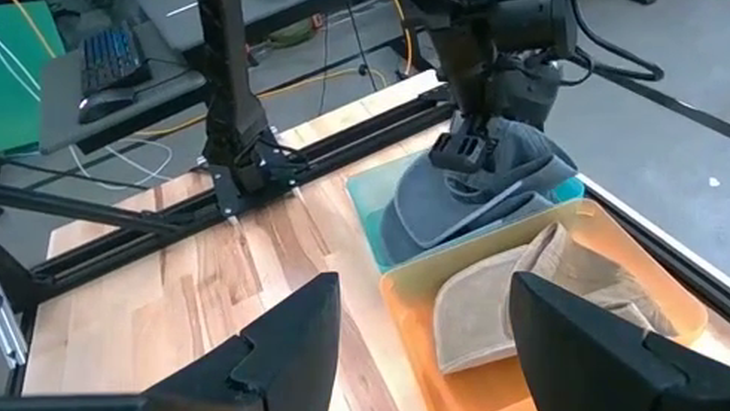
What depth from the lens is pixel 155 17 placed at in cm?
126.3

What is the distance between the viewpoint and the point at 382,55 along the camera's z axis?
123.50 inches

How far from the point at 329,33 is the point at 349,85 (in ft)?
2.833

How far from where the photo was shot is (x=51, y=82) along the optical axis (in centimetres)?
128.6

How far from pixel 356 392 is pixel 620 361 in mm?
469

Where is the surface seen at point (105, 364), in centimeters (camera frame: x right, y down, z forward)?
(-32.7, 20.0, 61.7)

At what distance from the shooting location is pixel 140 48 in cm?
125.7

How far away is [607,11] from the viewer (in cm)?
285.1

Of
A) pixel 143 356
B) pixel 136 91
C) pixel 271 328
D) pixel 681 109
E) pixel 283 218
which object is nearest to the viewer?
pixel 271 328

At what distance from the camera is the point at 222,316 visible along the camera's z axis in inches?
24.71

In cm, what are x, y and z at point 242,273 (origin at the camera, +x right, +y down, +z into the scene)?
(-17.0, 9.4, 67.7)

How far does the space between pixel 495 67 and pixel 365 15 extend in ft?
11.348

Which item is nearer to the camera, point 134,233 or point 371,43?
point 134,233

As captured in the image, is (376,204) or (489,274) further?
(376,204)

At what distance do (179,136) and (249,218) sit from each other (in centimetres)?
238.1

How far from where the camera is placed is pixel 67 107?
1124 millimetres

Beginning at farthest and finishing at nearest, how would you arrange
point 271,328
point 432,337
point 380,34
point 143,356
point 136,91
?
point 380,34 → point 136,91 → point 143,356 → point 432,337 → point 271,328

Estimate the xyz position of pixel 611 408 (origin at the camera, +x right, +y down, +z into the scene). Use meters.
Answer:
(0.035, 0.029, 0.066)

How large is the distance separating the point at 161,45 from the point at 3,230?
184.6cm

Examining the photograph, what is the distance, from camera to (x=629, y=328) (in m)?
0.076

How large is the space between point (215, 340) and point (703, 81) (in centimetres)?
241.2

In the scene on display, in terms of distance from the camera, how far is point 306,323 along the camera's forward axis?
0.077m

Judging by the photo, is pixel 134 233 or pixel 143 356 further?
pixel 134 233
